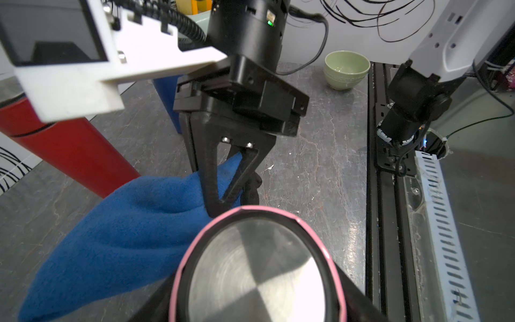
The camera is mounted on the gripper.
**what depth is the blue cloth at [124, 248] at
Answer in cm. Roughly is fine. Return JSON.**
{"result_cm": 12}

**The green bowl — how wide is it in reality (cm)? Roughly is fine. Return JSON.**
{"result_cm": 12}

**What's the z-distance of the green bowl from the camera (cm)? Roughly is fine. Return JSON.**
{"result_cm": 52}

